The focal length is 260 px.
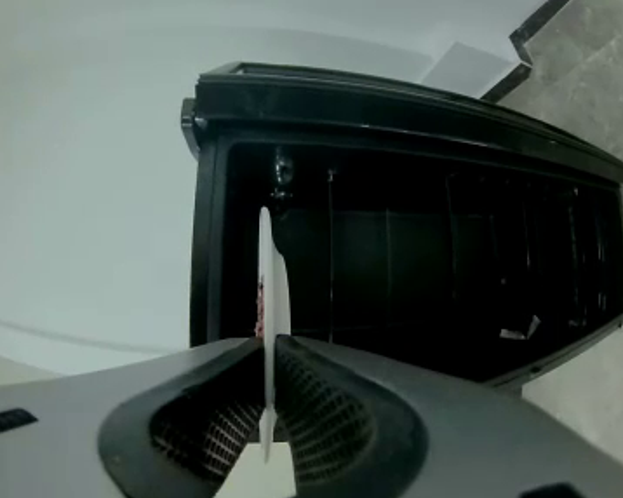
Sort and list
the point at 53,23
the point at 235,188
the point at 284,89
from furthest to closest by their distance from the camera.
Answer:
the point at 53,23 > the point at 235,188 > the point at 284,89

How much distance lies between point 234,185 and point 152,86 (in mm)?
805

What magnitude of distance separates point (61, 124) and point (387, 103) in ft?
3.488

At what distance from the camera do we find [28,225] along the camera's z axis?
563mm

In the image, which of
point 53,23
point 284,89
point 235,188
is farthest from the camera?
point 53,23

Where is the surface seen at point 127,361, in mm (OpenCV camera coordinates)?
(-496, 337, 618)

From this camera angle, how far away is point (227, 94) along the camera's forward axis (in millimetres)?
226

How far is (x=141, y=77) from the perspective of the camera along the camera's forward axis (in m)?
0.700

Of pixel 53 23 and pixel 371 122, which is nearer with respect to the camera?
pixel 371 122

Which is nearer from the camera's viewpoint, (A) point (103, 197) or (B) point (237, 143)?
(B) point (237, 143)

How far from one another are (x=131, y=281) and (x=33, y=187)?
50.8 cm

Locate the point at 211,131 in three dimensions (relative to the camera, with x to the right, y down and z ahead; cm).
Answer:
(-10.7, -12.6, 25.1)

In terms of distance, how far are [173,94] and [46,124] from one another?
1.695 ft

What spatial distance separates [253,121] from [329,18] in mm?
758

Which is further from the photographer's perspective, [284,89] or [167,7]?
[167,7]

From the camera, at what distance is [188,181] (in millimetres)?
714

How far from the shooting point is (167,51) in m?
0.701

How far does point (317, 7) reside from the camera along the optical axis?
2.071 feet

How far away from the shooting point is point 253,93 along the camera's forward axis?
0.232m

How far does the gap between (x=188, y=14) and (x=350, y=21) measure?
55.9 centimetres

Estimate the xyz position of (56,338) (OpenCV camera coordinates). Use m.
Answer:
(-0.735, 0.308, 0.564)

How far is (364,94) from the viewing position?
0.850ft

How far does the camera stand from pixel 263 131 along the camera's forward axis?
262mm
